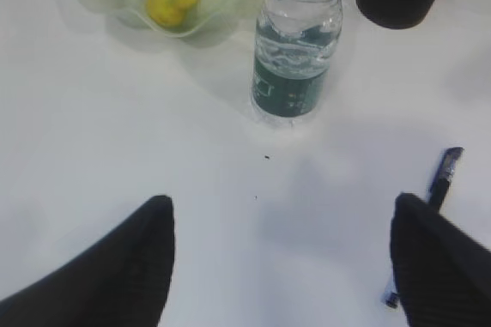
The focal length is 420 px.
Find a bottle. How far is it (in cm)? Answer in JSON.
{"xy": [298, 26], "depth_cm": 26.7}
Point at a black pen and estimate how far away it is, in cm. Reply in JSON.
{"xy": [441, 182], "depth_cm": 35.3}
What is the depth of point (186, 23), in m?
0.384
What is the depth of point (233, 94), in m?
0.386
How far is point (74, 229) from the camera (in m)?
0.313
